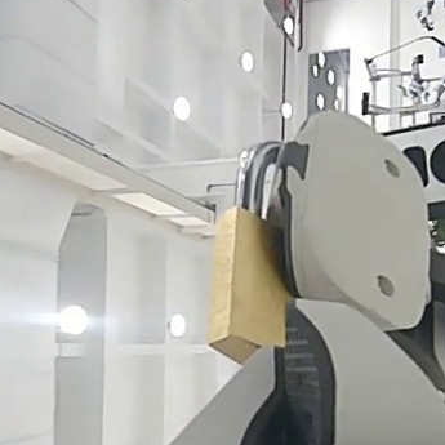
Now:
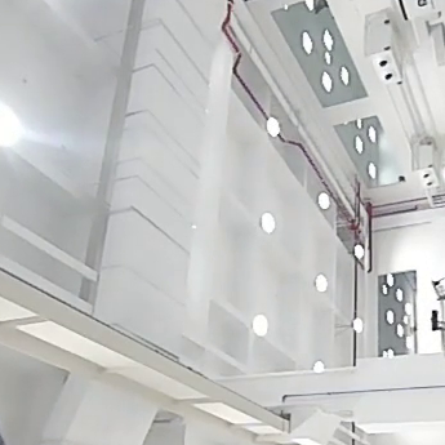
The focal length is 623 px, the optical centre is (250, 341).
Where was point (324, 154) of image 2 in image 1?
out of view
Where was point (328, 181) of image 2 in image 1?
out of view
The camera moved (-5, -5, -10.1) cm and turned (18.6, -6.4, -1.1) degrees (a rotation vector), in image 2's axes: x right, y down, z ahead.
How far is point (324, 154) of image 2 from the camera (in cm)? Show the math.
Match in image 1: out of view, so can't triangulate
Depth by eye ≈ 696.6 cm
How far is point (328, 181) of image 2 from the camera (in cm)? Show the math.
Match in image 1: out of view, so can't triangulate
Depth by eye ≈ 701.5 cm
